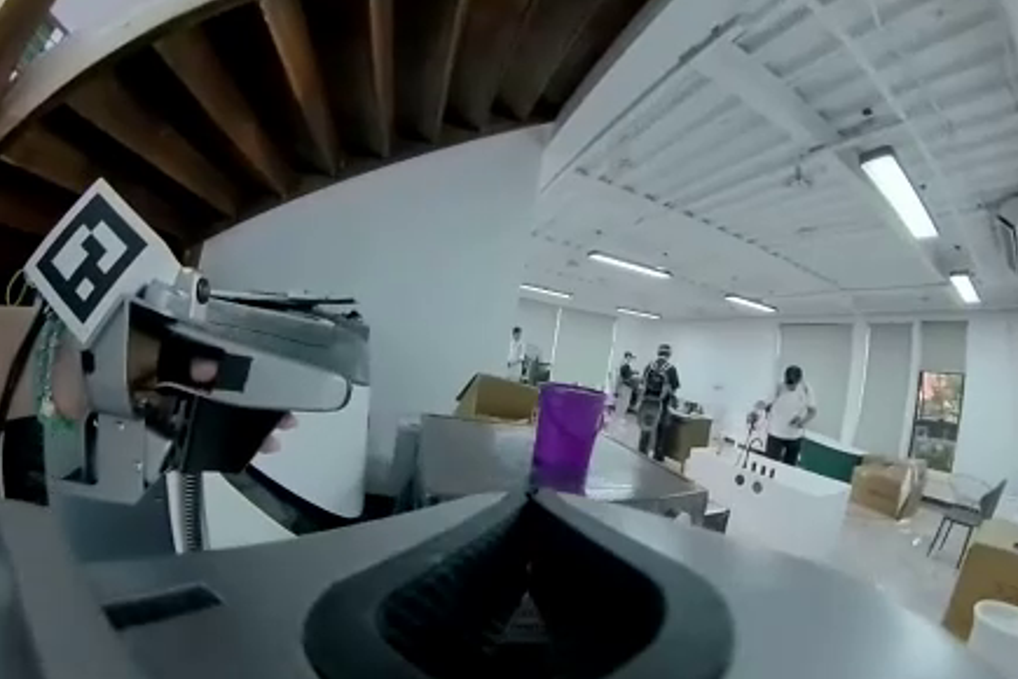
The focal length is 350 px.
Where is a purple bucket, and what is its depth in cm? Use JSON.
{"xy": [572, 410], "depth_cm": 76.9}
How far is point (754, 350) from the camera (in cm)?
527.0
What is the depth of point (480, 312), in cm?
199.7
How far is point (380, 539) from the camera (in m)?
0.07
